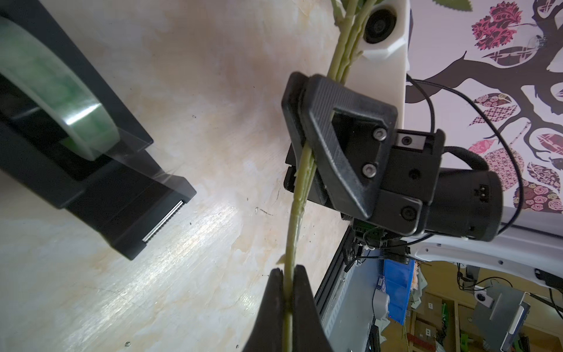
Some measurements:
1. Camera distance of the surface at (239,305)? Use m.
0.231 meters.
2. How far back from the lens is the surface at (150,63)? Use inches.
5.7 inches.
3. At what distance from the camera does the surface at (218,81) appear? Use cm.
18.9 centimeters.
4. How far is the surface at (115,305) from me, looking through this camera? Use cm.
14.0 centimeters.
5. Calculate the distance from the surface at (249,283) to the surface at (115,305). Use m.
0.132 meters.
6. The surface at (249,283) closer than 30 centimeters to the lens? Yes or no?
Yes.
